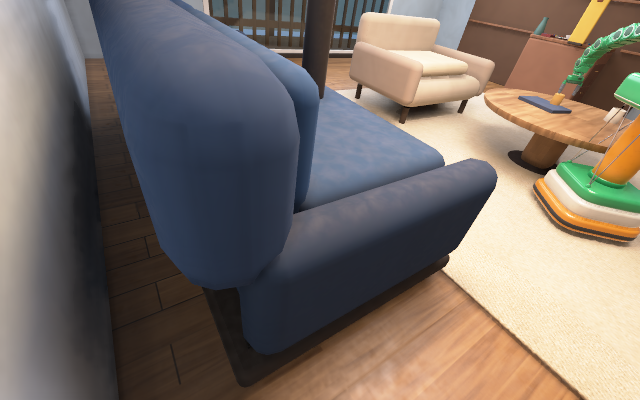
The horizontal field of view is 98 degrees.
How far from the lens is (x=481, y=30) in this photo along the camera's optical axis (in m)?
4.93

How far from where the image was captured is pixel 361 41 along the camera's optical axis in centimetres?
285.0

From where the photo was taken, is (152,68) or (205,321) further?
(205,321)

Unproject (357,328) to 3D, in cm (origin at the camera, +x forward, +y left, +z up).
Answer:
(108.3, -14.5, -49.7)

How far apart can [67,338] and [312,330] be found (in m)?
0.56

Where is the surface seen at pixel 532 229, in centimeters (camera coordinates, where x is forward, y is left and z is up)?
(169.0, -128.2, -17.8)

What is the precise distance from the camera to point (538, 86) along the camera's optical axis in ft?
13.34

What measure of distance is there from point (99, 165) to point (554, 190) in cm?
284.1

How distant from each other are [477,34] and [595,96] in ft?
6.95

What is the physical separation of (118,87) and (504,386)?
4.545 ft

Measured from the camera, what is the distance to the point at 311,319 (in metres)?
0.73

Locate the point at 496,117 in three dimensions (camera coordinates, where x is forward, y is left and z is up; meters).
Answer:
(3.342, -2.106, 0.984)

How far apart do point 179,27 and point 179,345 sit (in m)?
0.96

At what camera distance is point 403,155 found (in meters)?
0.92

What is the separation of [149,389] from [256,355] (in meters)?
0.35

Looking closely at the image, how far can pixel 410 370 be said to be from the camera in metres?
0.99

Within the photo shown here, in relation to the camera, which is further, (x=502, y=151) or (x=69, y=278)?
(x=502, y=151)

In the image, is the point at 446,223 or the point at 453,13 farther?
the point at 453,13

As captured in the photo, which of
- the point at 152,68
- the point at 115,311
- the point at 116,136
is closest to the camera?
the point at 152,68

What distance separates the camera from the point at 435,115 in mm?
3114

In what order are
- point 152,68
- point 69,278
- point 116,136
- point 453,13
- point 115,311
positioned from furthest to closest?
point 453,13
point 116,136
point 115,311
point 69,278
point 152,68

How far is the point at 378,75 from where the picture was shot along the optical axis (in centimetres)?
269.5

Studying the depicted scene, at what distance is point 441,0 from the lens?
18.040ft
